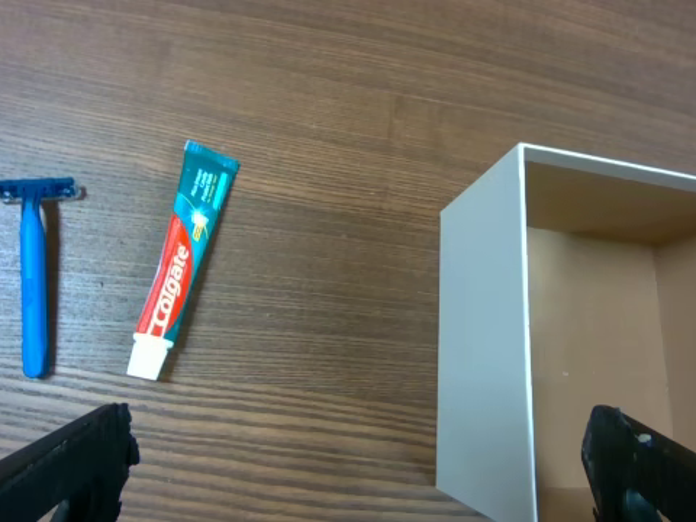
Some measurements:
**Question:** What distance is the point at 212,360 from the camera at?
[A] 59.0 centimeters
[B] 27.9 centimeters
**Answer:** B

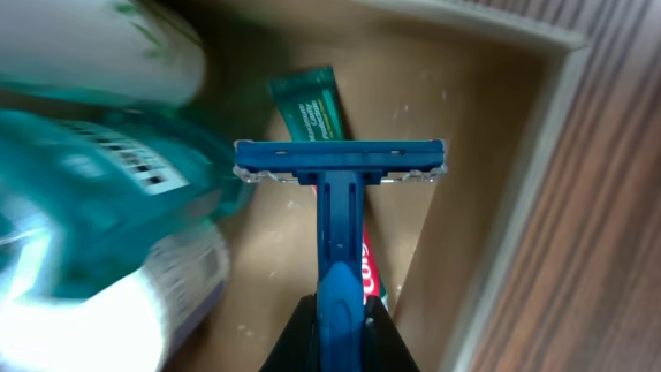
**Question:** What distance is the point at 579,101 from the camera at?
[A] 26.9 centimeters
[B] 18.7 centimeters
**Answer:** B

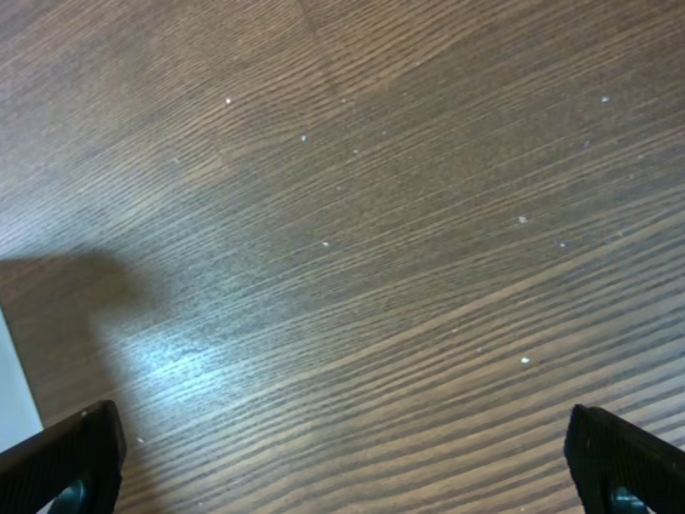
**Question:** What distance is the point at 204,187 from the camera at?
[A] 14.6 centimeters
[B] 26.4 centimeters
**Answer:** B

